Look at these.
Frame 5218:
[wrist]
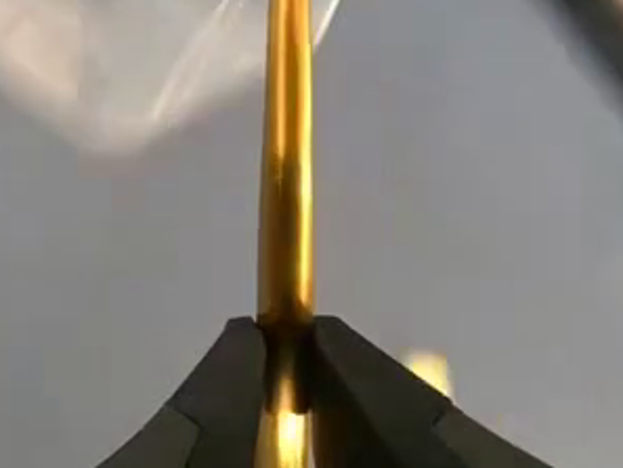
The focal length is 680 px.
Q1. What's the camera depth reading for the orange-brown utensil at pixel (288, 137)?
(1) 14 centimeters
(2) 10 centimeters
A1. 2

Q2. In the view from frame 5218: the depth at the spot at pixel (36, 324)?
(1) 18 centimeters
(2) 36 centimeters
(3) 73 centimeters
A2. 1

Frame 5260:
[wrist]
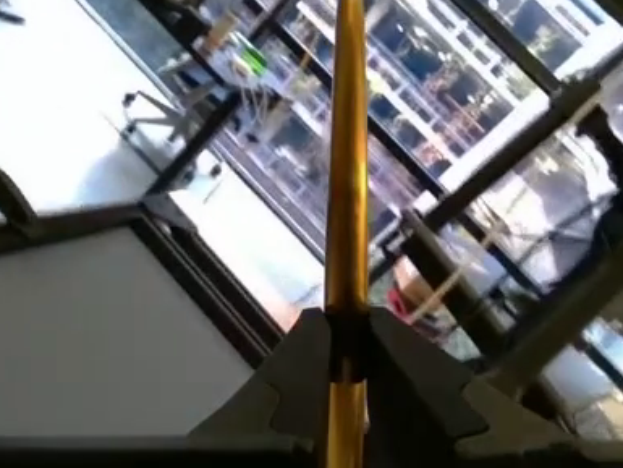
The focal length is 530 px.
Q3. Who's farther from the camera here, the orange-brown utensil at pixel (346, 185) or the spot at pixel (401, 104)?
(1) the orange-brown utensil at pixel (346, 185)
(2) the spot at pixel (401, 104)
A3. 2

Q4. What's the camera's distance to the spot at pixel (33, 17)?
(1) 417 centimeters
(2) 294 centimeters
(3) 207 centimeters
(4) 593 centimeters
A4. 2

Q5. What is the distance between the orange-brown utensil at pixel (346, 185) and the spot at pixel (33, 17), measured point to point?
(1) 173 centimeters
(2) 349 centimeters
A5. 2

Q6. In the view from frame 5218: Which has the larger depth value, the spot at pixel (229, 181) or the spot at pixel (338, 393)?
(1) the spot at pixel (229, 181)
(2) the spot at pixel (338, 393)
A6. 1

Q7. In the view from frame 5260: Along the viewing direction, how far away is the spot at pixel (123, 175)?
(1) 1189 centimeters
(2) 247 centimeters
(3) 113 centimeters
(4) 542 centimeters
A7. 2

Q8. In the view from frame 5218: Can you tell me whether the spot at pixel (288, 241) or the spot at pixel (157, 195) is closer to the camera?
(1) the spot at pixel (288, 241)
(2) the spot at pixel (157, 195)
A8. 1

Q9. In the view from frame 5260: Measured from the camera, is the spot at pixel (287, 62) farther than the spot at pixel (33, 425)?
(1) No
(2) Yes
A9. 2

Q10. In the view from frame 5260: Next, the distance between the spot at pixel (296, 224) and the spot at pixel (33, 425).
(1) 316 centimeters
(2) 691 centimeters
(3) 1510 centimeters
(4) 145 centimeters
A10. 1

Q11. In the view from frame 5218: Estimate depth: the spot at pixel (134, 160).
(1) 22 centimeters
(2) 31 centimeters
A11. 1

